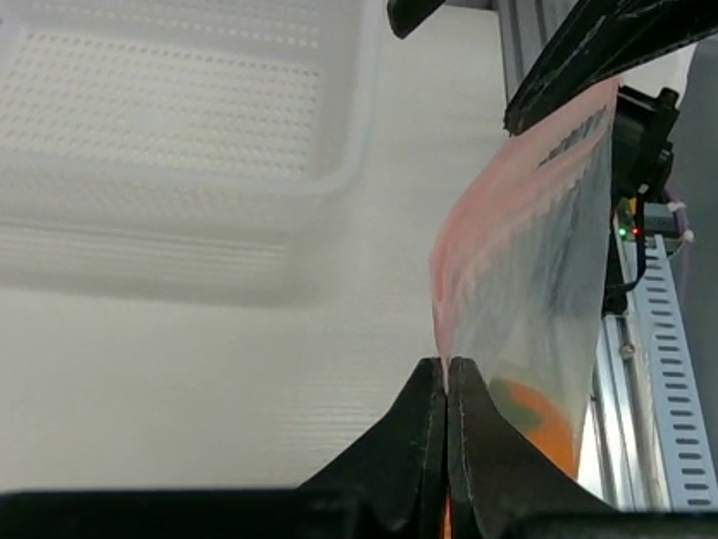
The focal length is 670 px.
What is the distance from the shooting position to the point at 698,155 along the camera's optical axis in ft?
2.030

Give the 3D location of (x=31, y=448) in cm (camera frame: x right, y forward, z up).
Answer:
(-20.6, 45.0, -11.4)

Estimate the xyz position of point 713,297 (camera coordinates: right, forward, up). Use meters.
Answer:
(0.301, 0.537, -0.023)

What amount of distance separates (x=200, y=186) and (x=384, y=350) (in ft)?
0.569

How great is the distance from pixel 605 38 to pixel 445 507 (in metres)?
0.130

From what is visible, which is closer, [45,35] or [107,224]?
[107,224]

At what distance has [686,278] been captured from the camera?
1.790ft

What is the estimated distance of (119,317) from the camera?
0.501 metres

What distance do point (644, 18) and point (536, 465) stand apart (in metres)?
0.139

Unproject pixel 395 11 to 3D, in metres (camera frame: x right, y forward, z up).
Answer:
(0.011, 0.195, 0.074)

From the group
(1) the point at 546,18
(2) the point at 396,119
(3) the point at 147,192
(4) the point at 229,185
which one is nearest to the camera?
(4) the point at 229,185

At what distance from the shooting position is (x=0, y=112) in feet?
1.923

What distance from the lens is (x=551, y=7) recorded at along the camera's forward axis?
2.341 feet

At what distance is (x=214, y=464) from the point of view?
1.477ft

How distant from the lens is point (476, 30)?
0.692 metres

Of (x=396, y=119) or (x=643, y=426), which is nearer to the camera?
(x=643, y=426)

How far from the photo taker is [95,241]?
532 mm

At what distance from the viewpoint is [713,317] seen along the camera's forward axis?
52.6 cm

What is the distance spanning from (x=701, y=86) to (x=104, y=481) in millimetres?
654

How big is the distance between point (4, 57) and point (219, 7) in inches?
7.29

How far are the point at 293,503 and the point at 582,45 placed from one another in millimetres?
159

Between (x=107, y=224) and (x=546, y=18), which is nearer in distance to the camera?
(x=107, y=224)

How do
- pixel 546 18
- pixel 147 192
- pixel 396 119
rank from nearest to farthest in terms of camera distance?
pixel 147 192, pixel 396 119, pixel 546 18
